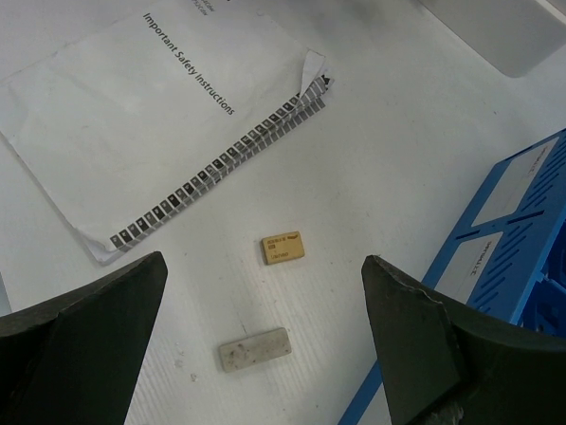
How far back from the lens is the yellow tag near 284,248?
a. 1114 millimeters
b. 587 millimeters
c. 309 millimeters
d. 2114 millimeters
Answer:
c. 309 millimeters
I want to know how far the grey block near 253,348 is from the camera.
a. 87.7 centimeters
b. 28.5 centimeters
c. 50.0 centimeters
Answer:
b. 28.5 centimeters
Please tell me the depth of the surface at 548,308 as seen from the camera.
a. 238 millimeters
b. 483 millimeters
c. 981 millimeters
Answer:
a. 238 millimeters
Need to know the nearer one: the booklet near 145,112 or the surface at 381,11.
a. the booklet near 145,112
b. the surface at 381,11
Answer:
a. the booklet near 145,112
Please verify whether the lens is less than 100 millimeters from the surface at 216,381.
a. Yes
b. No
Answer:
b. No
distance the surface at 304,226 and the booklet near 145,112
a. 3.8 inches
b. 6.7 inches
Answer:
b. 6.7 inches
